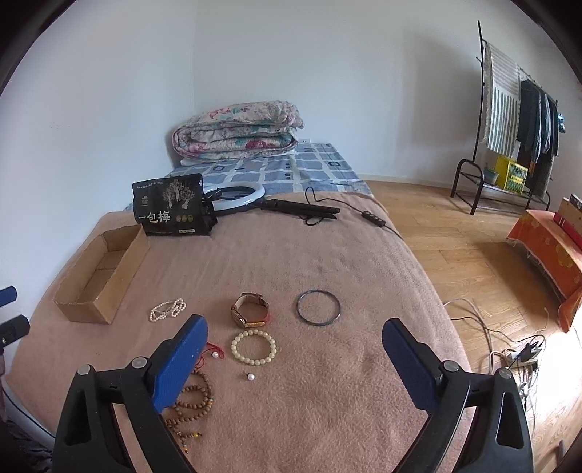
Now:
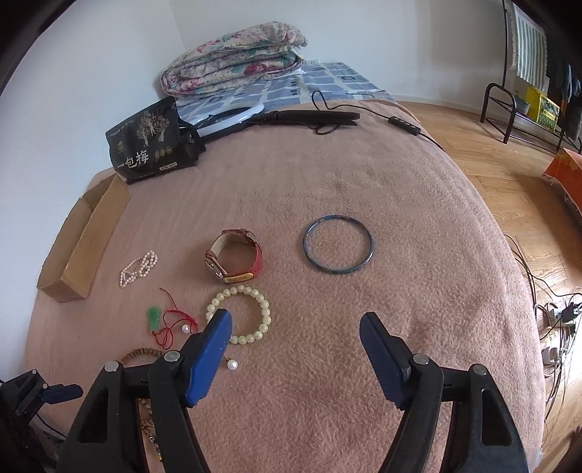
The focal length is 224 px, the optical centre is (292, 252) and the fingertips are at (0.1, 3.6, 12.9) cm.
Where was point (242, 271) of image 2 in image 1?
[257, 320]
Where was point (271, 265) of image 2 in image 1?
[275, 318]
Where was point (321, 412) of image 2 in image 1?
[309, 405]
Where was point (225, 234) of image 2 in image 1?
[244, 295]
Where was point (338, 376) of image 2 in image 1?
[319, 383]
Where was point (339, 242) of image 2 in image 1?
[319, 307]
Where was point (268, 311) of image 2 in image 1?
[275, 345]
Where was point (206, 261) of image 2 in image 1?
[232, 312]
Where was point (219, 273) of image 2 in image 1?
[242, 320]
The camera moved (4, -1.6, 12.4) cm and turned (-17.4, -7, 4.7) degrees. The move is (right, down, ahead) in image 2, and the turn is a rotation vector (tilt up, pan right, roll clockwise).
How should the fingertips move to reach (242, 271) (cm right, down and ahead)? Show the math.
Match in image 1: (257, 320)
Lens distortion: small
Without the rotation = (257, 320) rotated by (17.4, 7, -4.7) degrees = (288, 251)
Disparity in x = 288 − 242 = 46 px
Pixels from centre = 288 − 292 = -4 px
Depth = (focal length × move right − pixels from centre × move ahead) / disparity = (224 × 4 − (-4) × 12.4) / 46 = (896 − (-49.6)) / 46 = 945.6 / 46 = 20.6 cm
Right of the camera = (x − centre x) × depth / focal length = (242 − 292) × 20.6 / 224 = -4.6 cm
Down from the camera = (y − centre y) × depth / focal length = (271 − 252) × 20.6 / 224 = 1.7 cm
From the fingertips = (right, down, depth) − fingertips = (-4.6, 1.7, 20.6) − (0.1, 3.6, 12.9) = (-4.7, -1.9, 7.7) cm
Would the fingertips close on that exact spot? no
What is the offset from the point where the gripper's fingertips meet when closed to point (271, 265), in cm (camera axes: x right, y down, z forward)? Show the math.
Match in image 1: (275, 318)
Lens distortion: small
Without the rotation = (275, 318) rotated by (17.4, 7, -4.7) degrees = (305, 248)
Disparity in x = 305 − 271 = 34 px
Pixels from centre = 305 − 292 = 13 px
Depth = (focal length × move right − pixels from centre × move ahead) / disparity = (224 × 4 − 13 × 12.4) / 34 = (896 − 161.2) / 34 = 734.8 / 34 = 21.6 cm
Right of the camera = (x − centre x) × depth / focal length = (271 − 292) × 21.6 / 224 = -2.0 cm
Down from the camera = (y − centre y) × depth / focal length = (265 − 252) × 21.6 / 224 = 1.3 cm
From the fingertips = (right, down, depth) − fingertips = (-2.0, 1.3, 21.6) − (0.1, 3.6, 12.9) = (-2.1, -2.3, 8.7) cm
Would the fingertips close on that exact spot? no
